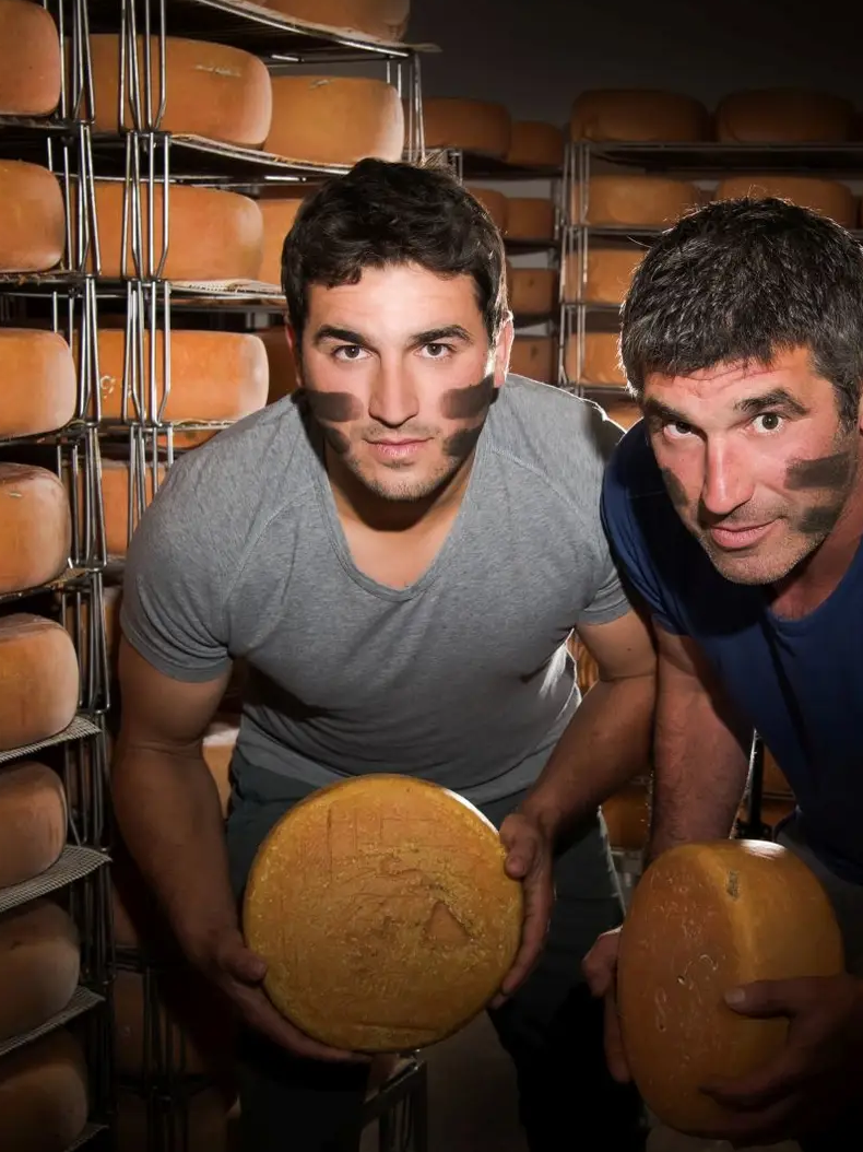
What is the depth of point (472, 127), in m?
4.953
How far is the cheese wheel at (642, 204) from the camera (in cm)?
455.5
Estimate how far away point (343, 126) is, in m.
2.789
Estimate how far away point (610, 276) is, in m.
4.555
